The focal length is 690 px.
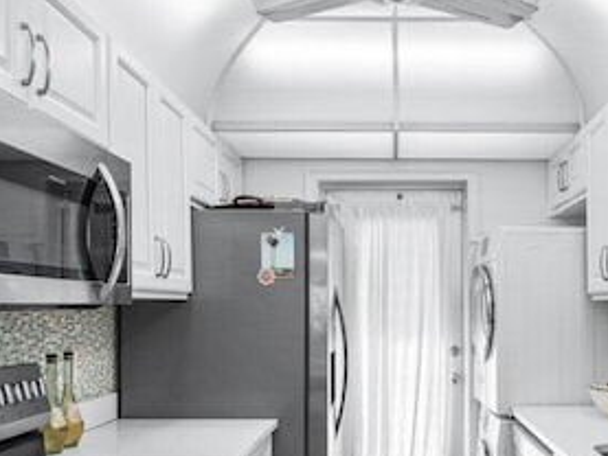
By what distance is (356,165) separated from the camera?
12.9 ft

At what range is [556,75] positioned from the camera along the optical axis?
3376 millimetres

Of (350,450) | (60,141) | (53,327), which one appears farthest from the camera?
(350,450)

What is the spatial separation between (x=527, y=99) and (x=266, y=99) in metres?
1.29

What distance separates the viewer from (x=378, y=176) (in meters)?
3.86

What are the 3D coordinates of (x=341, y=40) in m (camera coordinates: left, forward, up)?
(-0.20, 3.43, 0.88)

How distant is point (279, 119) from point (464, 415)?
1.87m

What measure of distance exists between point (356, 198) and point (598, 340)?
162 centimetres

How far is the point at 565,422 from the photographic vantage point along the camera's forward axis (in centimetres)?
245

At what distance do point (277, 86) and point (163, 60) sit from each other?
2.25ft

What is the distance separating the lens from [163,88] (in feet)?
8.59

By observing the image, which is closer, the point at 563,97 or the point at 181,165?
the point at 181,165

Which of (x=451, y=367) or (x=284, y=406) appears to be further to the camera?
(x=451, y=367)

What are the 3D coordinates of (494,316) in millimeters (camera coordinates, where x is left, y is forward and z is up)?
(-837, 2919, -386)

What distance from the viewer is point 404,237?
388cm

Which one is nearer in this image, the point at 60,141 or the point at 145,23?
the point at 60,141

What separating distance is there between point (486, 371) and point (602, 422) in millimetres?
708

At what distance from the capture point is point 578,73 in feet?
10.7

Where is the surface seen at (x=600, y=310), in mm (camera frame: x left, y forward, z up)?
(-1314, 2890, -358)

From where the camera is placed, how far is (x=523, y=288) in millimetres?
2906

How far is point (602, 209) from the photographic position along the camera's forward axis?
8.62 feet

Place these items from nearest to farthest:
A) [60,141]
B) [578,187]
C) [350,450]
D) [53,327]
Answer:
[60,141] → [53,327] → [578,187] → [350,450]

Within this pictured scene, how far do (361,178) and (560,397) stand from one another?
165 cm
